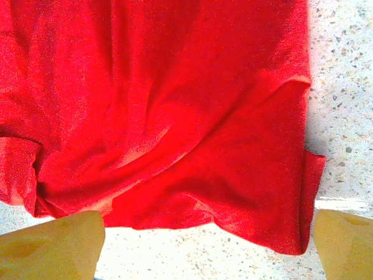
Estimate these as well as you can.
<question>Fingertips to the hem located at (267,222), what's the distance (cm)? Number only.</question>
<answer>10.5</answer>
